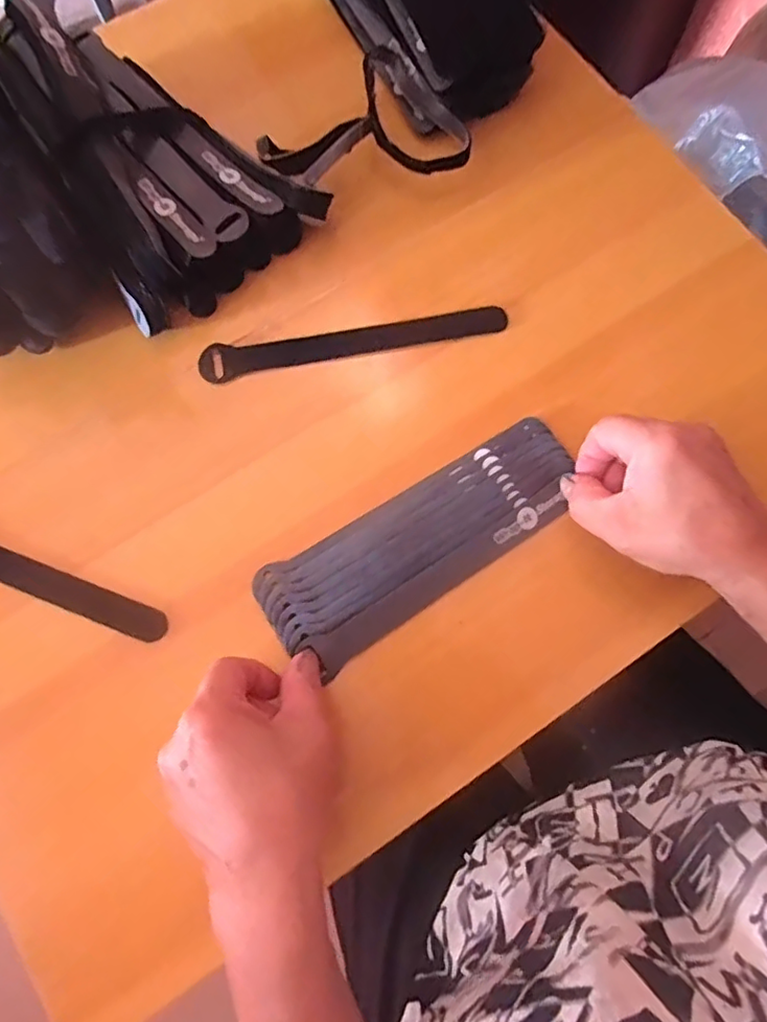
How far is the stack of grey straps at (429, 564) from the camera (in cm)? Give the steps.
Opposite edges: (279, 641), (558, 440)
Physical span ~ 19.9 cm
Span in the image = sqrt((558 - 279)**2 + (641 - 440)**2) = 344 px
Focal length ~ 600 px
Distance = focal length * physical span / span in the image = 600 * 19.9 / 344 = 34.7 cm
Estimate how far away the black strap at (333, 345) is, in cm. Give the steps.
Opposite edges: (197, 366), (509, 323)
Physical span ~ 20.5 cm
Span in the image = sqrt((509 - 197)**2 + (366 - 323)**2) = 315 px
Distance = focal length * physical span / span in the image = 600 * 20.5 / 315 = 39.0 cm
